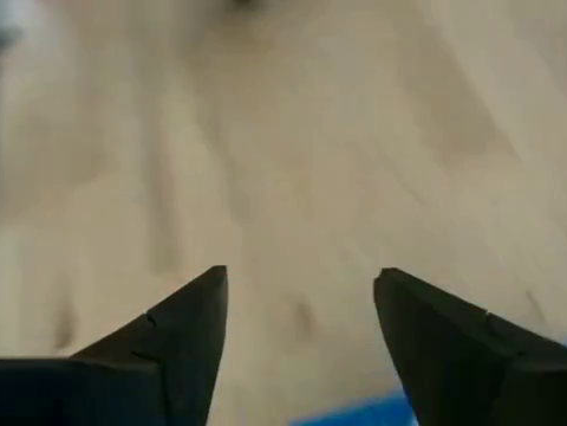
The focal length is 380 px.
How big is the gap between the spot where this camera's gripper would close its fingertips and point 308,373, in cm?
13.9

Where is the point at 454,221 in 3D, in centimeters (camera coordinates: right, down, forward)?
(10.4, 0.6, 24.2)

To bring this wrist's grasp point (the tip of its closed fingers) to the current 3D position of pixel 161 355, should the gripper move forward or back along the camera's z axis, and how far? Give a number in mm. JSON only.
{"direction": "back", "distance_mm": 50}

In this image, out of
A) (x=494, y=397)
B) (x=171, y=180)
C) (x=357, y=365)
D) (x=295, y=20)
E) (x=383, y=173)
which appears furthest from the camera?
(x=295, y=20)

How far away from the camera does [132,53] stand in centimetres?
35.2

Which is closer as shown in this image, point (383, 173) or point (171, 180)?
point (383, 173)

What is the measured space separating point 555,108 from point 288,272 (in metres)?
0.20

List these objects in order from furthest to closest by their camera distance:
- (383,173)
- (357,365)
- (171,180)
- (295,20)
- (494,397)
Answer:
(295,20) → (171,180) → (383,173) → (357,365) → (494,397)

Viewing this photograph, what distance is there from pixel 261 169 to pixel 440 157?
0.395ft

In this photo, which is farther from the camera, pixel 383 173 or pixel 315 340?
pixel 383 173

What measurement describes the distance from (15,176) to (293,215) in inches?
9.99

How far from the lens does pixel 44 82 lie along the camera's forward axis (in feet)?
1.19

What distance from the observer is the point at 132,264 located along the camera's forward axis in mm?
274

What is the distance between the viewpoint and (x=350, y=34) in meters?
0.31

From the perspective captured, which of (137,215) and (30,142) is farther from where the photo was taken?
(30,142)

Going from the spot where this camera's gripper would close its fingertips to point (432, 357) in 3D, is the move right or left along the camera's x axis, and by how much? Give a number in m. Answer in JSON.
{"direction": "right", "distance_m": 0.025}

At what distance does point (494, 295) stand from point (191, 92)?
10.36 inches

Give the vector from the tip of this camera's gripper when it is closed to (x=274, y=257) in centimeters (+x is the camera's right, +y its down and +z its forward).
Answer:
(-1.1, 1.0, 14.7)

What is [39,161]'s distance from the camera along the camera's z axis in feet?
1.08

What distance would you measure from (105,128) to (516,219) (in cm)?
31.5

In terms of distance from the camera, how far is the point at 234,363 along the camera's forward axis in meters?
0.24

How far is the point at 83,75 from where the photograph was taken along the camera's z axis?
0.36 metres

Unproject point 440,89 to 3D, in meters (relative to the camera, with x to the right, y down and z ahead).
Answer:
(0.109, -0.086, 0.276)

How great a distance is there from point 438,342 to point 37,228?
32.4 cm

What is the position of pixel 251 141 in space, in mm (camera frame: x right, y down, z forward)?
(-25, -54, 292)

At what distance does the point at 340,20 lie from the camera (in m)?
0.32

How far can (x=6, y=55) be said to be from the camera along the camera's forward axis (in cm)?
39.1
